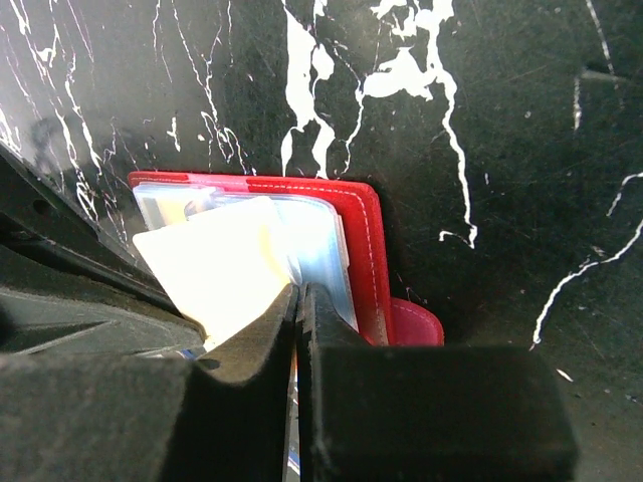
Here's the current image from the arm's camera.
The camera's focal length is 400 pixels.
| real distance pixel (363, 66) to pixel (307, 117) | 1 in. |
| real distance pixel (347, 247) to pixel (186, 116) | 3 in. |
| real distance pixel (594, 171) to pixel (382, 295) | 3 in. |
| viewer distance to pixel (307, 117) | 5 in. |
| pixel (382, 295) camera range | 5 in. |
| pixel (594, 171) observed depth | 3 in. |
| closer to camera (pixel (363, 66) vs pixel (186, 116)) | Pixel (363, 66). |
